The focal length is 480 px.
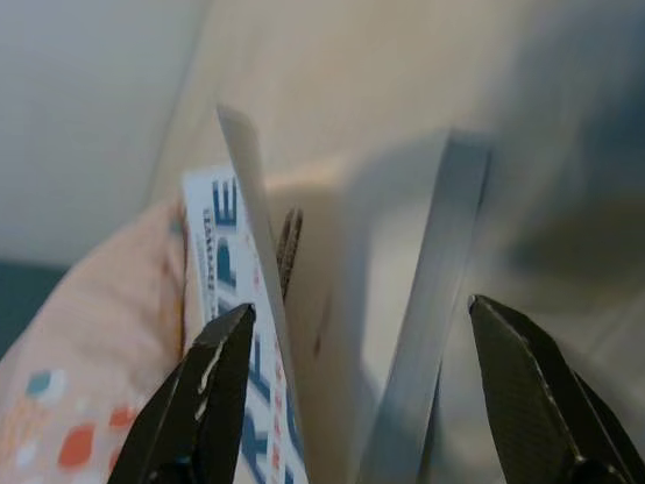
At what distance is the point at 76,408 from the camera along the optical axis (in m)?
0.38

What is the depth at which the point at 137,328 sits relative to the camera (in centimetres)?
45.5

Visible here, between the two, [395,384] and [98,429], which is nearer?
[395,384]

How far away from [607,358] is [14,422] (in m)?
0.45

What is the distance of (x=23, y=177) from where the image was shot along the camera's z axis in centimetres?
88.3

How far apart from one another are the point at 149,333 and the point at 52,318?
0.11m

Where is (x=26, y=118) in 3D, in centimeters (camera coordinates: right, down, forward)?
(-53.0, -22.2, 84.7)

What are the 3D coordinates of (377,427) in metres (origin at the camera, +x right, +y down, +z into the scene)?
(0.014, 0.048, 0.122)

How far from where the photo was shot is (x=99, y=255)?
55.7 cm

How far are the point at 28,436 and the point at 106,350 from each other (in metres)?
0.09

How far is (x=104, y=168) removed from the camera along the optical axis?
0.91 meters

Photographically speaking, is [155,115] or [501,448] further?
[155,115]

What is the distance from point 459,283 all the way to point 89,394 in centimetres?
37.1

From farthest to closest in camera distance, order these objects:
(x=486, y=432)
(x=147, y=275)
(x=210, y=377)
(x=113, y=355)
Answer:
(x=147, y=275) > (x=113, y=355) > (x=486, y=432) > (x=210, y=377)

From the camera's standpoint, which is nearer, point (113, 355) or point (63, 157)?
point (113, 355)

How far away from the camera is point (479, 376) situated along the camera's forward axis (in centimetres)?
10.9

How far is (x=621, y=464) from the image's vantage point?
2.61 inches

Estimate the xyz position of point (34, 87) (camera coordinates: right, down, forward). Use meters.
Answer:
(-0.507, -0.272, 0.834)

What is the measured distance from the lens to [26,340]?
1.570ft

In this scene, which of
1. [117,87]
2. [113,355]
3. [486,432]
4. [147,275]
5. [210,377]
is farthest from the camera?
[117,87]

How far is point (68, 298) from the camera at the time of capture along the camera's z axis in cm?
50.3
